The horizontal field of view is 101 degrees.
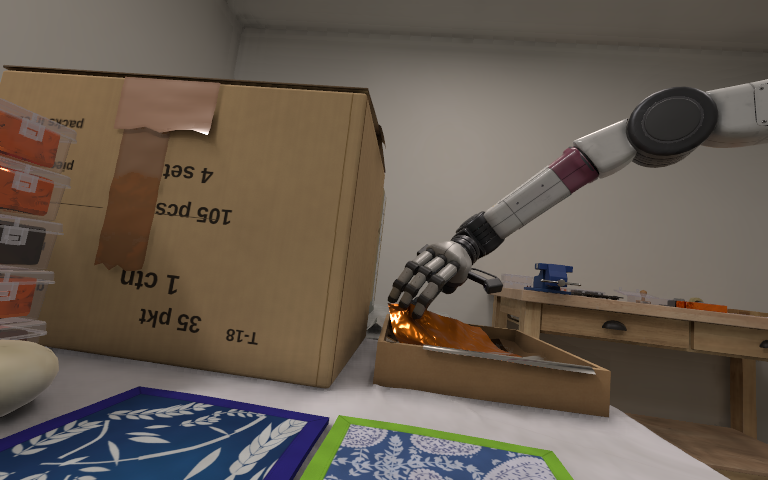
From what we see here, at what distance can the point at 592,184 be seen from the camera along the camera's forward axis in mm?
2049

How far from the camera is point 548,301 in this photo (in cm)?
139.2

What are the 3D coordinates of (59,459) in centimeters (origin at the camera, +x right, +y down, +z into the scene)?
(-16.2, 10.9, 15.7)

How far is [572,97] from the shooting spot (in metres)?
2.128

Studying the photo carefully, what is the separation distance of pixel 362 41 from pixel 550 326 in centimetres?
222.6

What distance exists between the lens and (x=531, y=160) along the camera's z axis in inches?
82.60

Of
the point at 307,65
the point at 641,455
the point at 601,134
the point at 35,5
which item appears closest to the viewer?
the point at 641,455

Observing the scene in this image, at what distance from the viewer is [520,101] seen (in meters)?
2.152

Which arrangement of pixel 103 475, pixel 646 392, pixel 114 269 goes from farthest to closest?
pixel 646 392 > pixel 114 269 > pixel 103 475

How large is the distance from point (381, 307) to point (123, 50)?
1.704 metres

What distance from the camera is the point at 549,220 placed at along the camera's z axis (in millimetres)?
2042

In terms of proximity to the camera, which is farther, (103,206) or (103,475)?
(103,206)

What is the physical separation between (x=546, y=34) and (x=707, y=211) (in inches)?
60.33

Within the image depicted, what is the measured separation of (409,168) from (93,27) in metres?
1.681

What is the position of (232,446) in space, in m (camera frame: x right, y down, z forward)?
(-0.089, 0.121, 0.185)

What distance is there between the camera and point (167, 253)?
32.2 cm

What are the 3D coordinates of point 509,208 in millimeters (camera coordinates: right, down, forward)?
(225, -56, 565)

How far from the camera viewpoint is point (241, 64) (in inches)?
92.39

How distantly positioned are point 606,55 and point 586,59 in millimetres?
134

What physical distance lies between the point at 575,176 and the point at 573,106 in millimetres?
2031

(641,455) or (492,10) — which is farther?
(492,10)

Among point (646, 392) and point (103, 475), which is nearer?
point (103, 475)

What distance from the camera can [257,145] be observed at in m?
0.328
